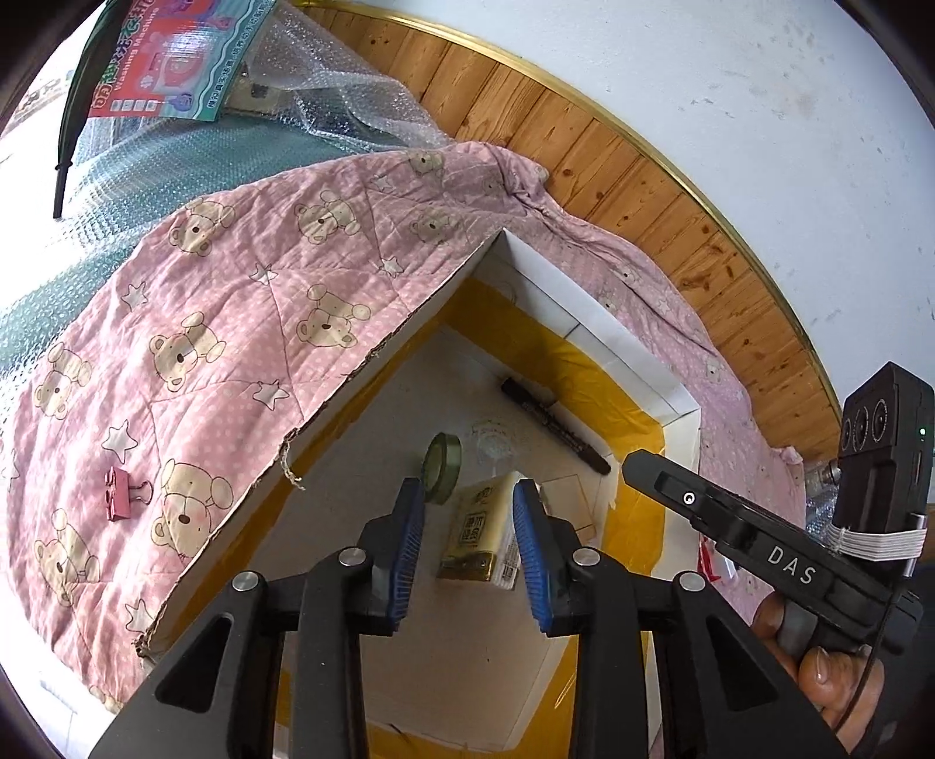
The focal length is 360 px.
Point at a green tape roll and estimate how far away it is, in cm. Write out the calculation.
Position in the image: (442, 467)
Edge pixels: (433, 503), (448, 433)
Apparent size = sqrt((448 - 433)**2 + (503 - 433)**2) = 72 px
Actual size ~ 4.9 cm
Distance = focal length * actual size / apparent size = 360 * 4.9 / 72 = 24.5 cm
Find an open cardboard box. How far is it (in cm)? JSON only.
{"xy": [613, 344], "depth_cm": 26.1}
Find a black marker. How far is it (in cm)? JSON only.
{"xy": [555, 423], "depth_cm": 32.8}
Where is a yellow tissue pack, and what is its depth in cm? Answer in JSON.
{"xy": [482, 531], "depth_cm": 20.7}
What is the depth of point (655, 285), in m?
0.556
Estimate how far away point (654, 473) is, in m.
0.149
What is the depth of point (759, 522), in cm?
8.7
